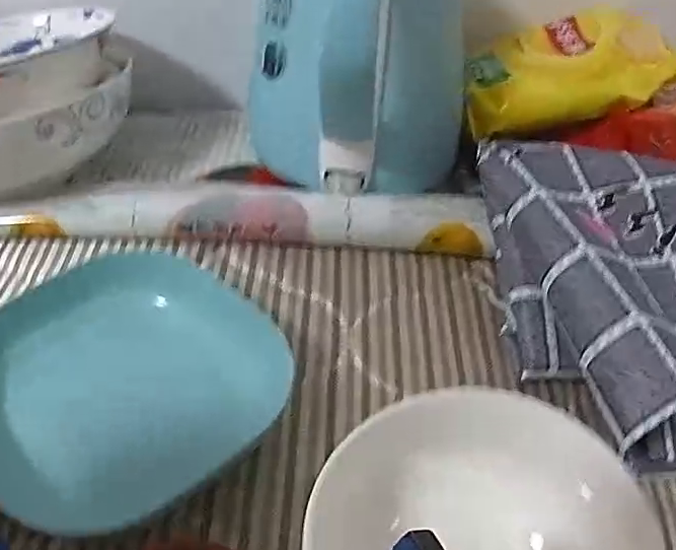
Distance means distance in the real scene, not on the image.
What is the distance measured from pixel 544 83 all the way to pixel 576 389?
21.4 cm

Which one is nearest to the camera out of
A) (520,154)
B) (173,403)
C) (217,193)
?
(173,403)

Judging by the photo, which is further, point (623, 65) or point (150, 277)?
point (623, 65)

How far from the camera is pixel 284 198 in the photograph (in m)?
0.355

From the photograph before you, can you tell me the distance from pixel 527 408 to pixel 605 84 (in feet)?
0.924

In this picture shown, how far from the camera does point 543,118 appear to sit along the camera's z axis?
0.410 meters

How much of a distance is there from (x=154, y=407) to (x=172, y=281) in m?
0.069

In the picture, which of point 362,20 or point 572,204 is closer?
point 362,20

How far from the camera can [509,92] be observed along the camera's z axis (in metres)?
0.408

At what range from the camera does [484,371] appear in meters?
0.306

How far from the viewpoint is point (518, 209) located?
1.019 ft

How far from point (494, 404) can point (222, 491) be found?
0.114 metres

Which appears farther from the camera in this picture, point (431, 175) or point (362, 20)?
point (431, 175)

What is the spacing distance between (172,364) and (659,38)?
15.69 inches

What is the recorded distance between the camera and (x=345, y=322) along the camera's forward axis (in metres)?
0.323

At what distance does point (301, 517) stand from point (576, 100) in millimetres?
329

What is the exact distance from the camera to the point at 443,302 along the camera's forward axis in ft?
1.117

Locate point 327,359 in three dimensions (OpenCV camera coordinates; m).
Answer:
(-0.005, 0.041, 0.301)

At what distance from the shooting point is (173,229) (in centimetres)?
35.0

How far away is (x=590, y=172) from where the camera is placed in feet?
1.090

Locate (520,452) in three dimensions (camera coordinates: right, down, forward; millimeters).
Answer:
(68, 61, 214)

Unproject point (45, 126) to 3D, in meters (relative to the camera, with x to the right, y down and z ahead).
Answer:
(-0.166, -0.093, 0.331)

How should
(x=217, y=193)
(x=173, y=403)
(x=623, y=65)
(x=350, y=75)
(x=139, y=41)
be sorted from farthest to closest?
(x=139, y=41)
(x=623, y=65)
(x=217, y=193)
(x=350, y=75)
(x=173, y=403)
